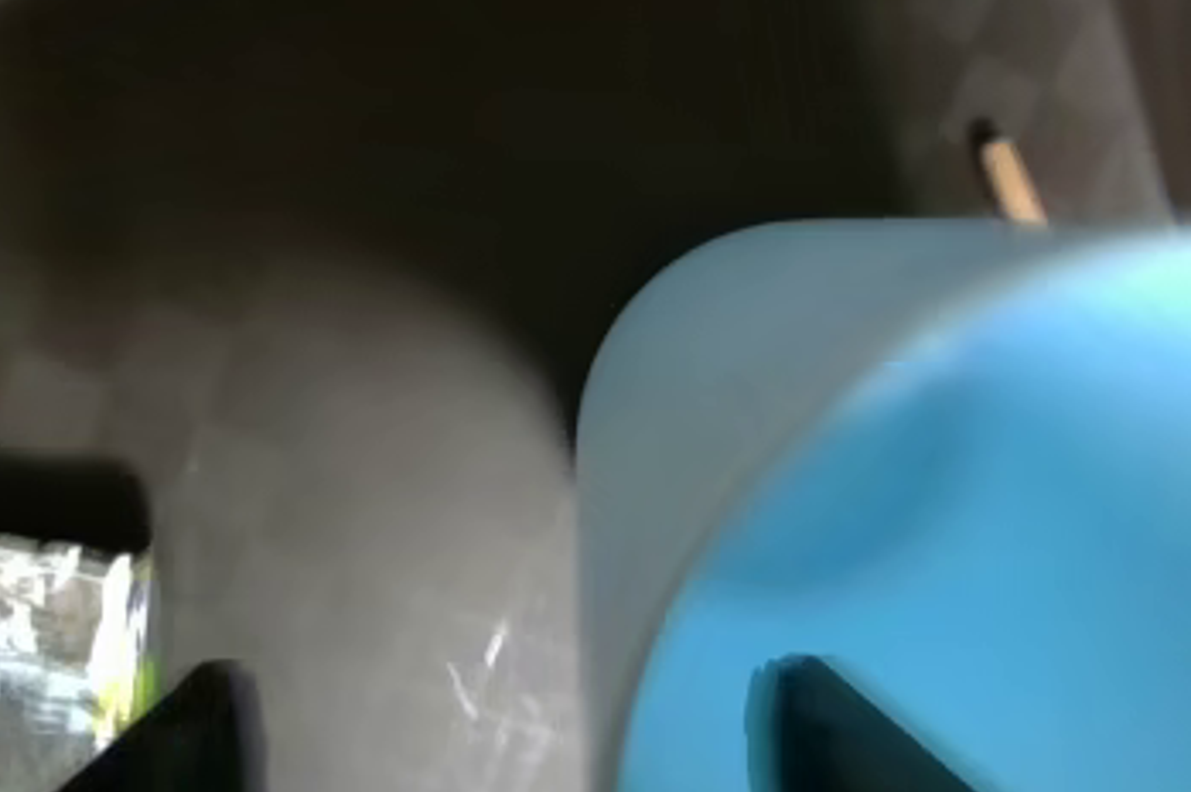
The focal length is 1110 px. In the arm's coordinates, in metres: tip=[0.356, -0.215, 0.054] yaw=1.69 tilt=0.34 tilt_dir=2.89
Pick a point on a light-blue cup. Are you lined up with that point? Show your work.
Light-blue cup: pixel (885, 418)
Spot straight below the gripper: (448, 507)
Gap right in the picture ≈ 0.057 m
Gap up in the picture ≈ 0.013 m
Picture right, in the arm's axes = (cos(yaw), sin(yaw)) = (cos(1.69), sin(1.69)) = (-0.119, 0.993)
Picture up, in the arm's axes = (-sin(yaw), cos(yaw)) = (-0.993, -0.119)
Move = gap right × picture right + gap up × picture up = 0.057 × (-0.119, 0.993) + 0.013 × (-0.993, -0.119) = (-0.020, 0.055) m
New position = tip + move = (0.356, -0.215) + (-0.020, 0.055) = (0.336, -0.160) m
Length of the move = √((-0.020)² + 0.055²) = 0.059 m
Lined up (within 0.02 m)? 0.059 ≥ 0.02, so no
